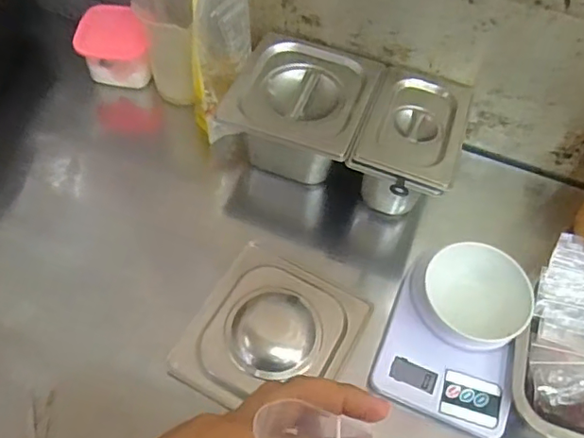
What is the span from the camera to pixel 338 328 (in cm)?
60.1

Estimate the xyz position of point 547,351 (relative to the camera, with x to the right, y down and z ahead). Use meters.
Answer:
(0.262, 0.136, 0.573)

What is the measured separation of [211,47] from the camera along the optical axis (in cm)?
63.4

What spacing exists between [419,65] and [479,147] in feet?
0.50

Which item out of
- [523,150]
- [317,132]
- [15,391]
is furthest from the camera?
[523,150]

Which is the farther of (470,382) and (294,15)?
(294,15)

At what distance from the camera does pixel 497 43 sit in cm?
63.1

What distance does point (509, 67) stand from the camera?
0.65m

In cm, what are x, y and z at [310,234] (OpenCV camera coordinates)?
(2.5, 2.1, 77.1)

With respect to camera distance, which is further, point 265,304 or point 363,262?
point 363,262

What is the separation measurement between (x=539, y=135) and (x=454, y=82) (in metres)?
0.13

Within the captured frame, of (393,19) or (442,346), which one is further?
(393,19)

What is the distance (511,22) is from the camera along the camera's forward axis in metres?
0.60

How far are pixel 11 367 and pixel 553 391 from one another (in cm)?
54.3

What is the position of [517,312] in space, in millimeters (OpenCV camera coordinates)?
(229, 96, 569)

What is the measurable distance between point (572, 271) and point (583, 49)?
23.9 cm

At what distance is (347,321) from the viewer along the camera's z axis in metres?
0.61

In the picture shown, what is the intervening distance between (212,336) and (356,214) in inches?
9.95

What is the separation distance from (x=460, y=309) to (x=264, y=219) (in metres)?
0.31

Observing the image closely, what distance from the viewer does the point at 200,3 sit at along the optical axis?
0.58 m

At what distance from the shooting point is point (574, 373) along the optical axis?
560 millimetres

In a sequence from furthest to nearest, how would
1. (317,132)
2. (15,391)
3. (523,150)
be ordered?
(523,150) → (317,132) → (15,391)

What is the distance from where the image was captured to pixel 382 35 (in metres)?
0.68
